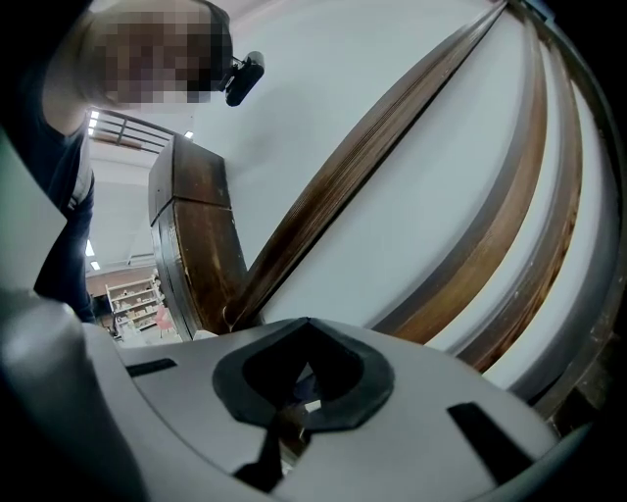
Operator: the depth at pixel 312,225?
Robot: About 16.8 centimetres.
Operator: Looking at this photo, would you say the dark newel post near 196,246 is nearer to the camera than the grooved wooden handrail near 371,168? Return a boolean.
Robot: False
Operator: If you measured from the camera, how much farther would pixel 349,310 be than pixel 409,258?
Robot: Roughly 4.1 centimetres.
